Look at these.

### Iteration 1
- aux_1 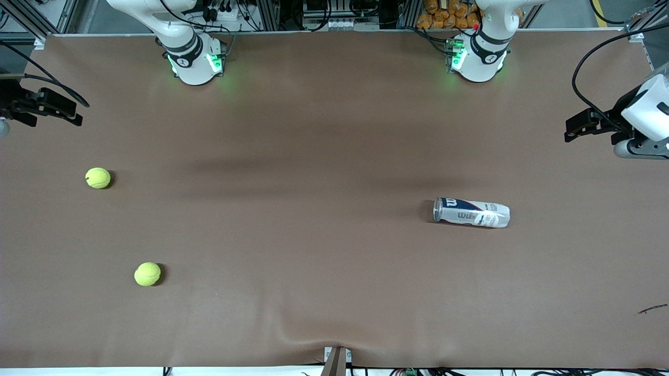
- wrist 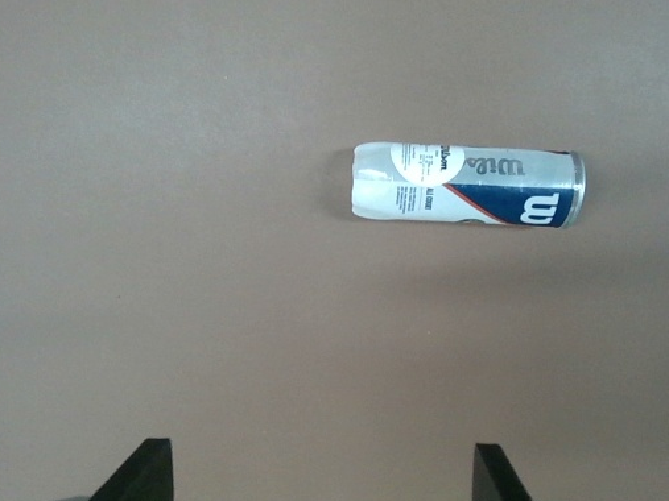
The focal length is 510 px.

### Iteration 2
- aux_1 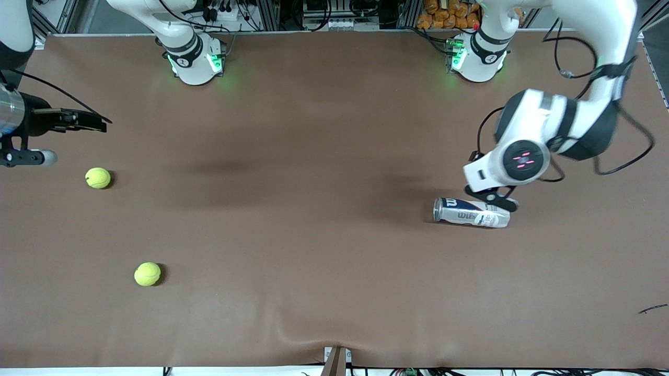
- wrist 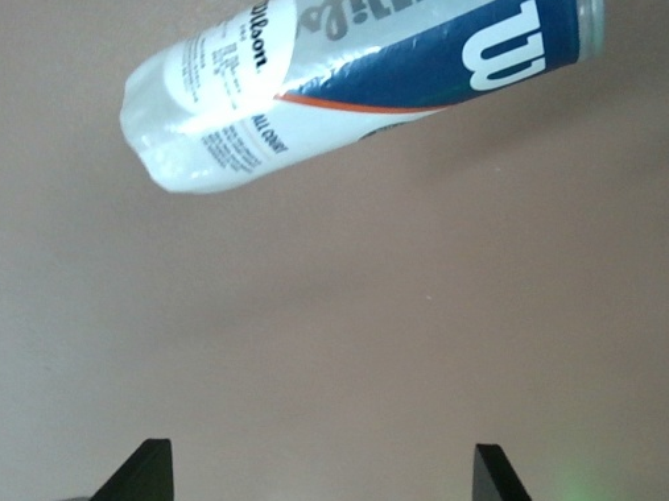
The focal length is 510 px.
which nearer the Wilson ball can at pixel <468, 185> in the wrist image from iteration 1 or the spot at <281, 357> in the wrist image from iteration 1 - the Wilson ball can at pixel <468, 185> in the wrist image from iteration 1
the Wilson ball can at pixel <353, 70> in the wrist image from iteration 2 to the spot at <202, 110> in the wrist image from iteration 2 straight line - 2.8 in
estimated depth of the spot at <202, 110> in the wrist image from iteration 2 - 9.2 in
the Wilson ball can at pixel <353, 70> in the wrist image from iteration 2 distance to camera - 8.3 in
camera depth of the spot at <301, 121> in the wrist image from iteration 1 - 21.4 in
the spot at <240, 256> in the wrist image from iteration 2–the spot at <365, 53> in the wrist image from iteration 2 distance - 7.7 in
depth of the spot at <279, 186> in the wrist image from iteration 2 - 13.1 in
